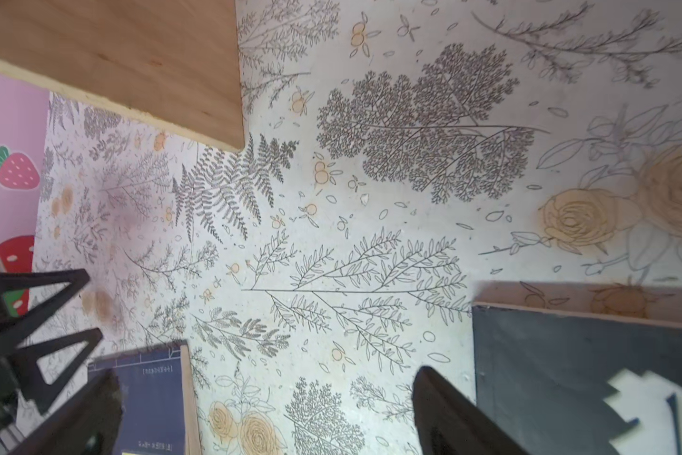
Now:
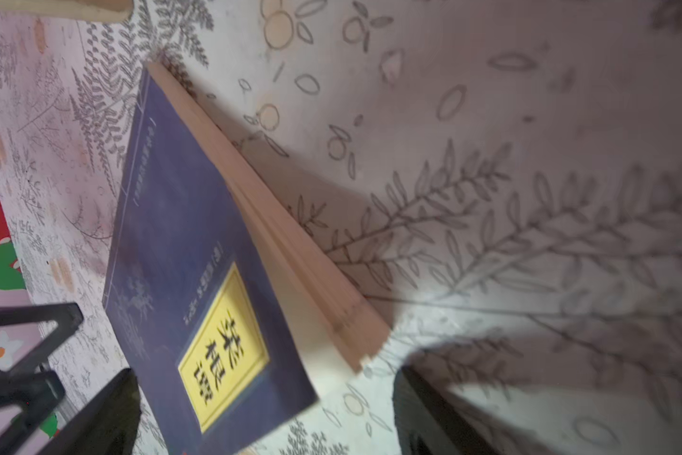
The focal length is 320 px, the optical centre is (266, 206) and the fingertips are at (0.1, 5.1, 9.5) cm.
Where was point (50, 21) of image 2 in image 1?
[173, 136]
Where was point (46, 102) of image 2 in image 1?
[146, 178]
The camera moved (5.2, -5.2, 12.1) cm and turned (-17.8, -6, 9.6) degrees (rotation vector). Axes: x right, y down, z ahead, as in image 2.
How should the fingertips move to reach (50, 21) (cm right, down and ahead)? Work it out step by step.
In image 1: (173, 136)
Lens distortion: small
Without the rotation = (173, 136) rotated by (17.8, 6, -9.6) degrees = (180, 41)
Disparity in x = 180 - 50 = 130 px
Pixels from centre = 180 - 266 = -86 px
Depth = (focal length * move right - pixels from centre * move ahead) / disparity = (320 * 5.2 - (-86) * 12.1) / 130 = (1664 - (-1040.6)) / 130 = 2704.6 / 130 = 20.8 cm
Right of the camera: about -14.1 cm
Down from the camera: about -11.2 cm
Offset = (right, down, depth) - fingertips = (-14.1, -11.2, 20.8) - (0.1, 5.1, 9.5) = (-14.2, -16.3, 11.3) cm
Between the fingers? no
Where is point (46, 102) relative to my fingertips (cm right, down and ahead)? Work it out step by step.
In image 1: (146, 178)
Lens distortion: small
Without the rotation = (146, 178) rotated by (17.8, 6, -9.6) degrees = (165, 94)
Disparity in x = 165 - 46 = 119 px
Pixels from centre = 165 - 266 = -101 px
Depth = (focal length * move right - pixels from centre * move ahead) / disparity = (320 * 5.2 - (-101) * 12.1) / 119 = (1664 - (-1222.1)) / 119 = 2886.1 / 119 = 24.3 cm
Right of the camera: about -16.7 cm
Down from the camera: about -7.3 cm
Offset = (right, down, depth) - fingertips = (-16.7, -7.3, 24.3) - (0.1, 5.1, 9.5) = (-16.8, -12.4, 14.8) cm
Between the fingers? no
